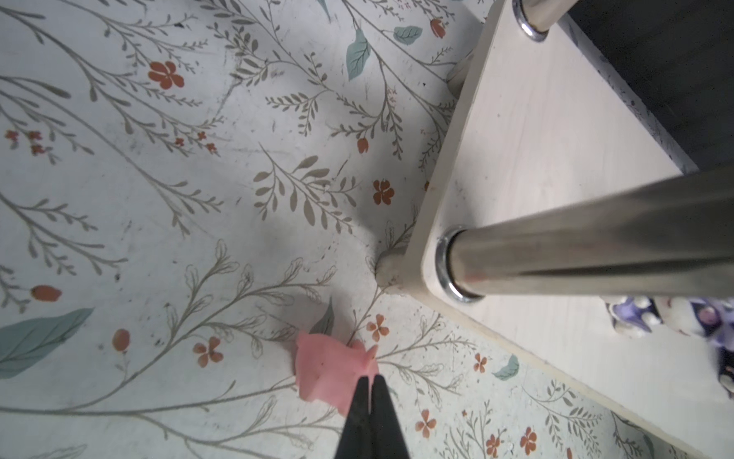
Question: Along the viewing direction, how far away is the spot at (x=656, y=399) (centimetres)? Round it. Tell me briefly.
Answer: The spot at (x=656, y=399) is at a depth of 16 cm.

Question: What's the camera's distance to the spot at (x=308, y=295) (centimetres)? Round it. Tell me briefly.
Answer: The camera is separated from the spot at (x=308, y=295) by 15 cm.

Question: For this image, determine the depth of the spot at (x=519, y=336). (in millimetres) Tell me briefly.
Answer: The spot at (x=519, y=336) has a depth from the camera of 123 mm.

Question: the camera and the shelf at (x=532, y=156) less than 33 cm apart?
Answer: Yes.

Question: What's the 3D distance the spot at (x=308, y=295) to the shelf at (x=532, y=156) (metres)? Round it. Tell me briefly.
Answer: Taking depth into account, the spot at (x=308, y=295) and the shelf at (x=532, y=156) are 0.14 m apart.

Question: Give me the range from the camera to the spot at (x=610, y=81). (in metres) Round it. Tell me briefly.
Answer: The depth of the spot at (x=610, y=81) is 0.36 m.

